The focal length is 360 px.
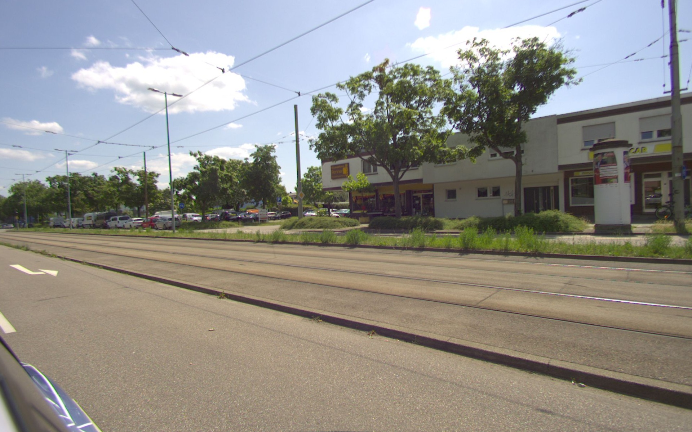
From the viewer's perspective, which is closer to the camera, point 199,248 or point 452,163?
point 199,248

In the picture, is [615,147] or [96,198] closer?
[615,147]

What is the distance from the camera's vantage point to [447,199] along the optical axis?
31.6 m

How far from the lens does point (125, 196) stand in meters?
55.9

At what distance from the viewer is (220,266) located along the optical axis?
33.3 feet

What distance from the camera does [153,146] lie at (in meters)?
21.6

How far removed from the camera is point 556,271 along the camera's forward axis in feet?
23.9

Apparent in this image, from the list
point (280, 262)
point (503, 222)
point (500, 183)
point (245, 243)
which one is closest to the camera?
point (280, 262)

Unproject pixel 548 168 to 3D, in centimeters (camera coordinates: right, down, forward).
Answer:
(1414, -306, 2443)

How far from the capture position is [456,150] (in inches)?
996

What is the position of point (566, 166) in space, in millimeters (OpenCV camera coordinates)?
(14979, -3144, 23838)

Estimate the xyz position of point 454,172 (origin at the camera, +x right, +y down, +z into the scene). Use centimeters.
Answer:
(914, -326, 2880)

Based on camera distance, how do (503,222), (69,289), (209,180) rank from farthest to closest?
(209,180), (503,222), (69,289)

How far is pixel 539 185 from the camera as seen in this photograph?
26862mm

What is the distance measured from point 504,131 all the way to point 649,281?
14.2 m

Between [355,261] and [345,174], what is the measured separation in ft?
88.3

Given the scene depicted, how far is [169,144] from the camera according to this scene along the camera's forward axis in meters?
25.8

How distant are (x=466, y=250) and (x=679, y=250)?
4.60m

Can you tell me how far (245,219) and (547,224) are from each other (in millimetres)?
36579

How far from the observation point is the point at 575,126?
2345 cm

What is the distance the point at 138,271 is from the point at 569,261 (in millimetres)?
10871

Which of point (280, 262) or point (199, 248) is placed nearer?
point (280, 262)

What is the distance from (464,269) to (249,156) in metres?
40.3
